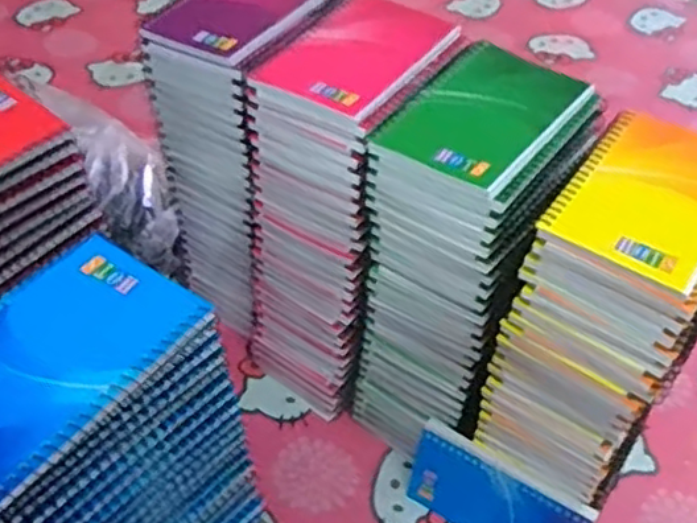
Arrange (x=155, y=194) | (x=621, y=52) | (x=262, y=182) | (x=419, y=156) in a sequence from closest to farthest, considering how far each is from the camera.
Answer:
(x=419, y=156)
(x=262, y=182)
(x=155, y=194)
(x=621, y=52)

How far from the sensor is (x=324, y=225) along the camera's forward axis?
56.7 centimetres

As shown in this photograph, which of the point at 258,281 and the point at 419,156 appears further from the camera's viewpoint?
the point at 258,281

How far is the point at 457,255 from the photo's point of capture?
48.9 centimetres

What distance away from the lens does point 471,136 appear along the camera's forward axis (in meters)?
0.480

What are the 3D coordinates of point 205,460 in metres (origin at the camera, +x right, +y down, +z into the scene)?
(-0.082, 0.114, 0.465)

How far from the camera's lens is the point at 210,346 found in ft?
1.353

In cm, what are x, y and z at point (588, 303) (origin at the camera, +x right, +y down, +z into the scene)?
(12.9, 2.3, 44.1)

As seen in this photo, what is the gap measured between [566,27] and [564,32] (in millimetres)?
14

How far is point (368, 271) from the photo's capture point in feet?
1.830

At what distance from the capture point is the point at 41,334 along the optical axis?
38.4cm

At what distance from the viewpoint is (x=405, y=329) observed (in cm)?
57.1

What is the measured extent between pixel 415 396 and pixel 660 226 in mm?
239

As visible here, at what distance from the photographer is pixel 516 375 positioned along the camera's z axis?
0.514m

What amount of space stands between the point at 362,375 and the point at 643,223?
269 mm

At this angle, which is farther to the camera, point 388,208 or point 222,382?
point 388,208

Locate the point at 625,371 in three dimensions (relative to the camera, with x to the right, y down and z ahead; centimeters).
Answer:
(15.3, 6.2, 45.1)

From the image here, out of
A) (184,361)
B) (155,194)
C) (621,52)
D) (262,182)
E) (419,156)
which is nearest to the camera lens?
(184,361)

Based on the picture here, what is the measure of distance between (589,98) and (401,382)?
0.784 feet

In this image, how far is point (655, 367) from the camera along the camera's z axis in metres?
0.438

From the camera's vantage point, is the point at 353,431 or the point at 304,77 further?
the point at 353,431

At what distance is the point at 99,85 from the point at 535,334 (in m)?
0.732

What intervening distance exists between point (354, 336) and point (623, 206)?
0.789 ft
